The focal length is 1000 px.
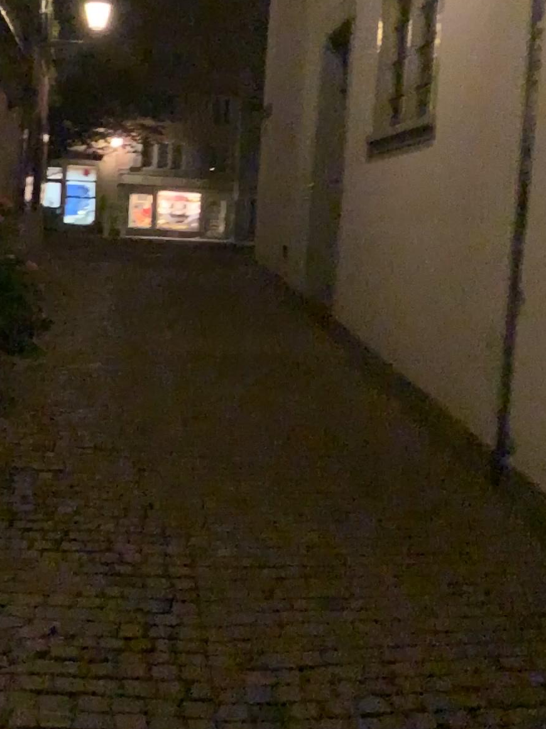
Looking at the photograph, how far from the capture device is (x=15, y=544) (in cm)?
405

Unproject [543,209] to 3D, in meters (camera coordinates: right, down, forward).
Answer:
(1.17, -0.67, 4.38)

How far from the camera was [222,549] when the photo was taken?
13.8ft

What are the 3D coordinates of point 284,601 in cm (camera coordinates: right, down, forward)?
(4, 86, 377)

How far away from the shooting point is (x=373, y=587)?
3.92m

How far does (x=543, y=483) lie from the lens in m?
4.54

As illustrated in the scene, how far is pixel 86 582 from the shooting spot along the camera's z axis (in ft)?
12.4

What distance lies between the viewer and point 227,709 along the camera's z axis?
304cm

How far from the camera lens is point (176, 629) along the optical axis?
138 inches

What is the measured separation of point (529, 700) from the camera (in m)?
3.17

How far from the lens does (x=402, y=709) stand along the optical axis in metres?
3.09

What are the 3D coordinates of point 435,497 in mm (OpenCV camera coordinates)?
(766, 626, 4916)
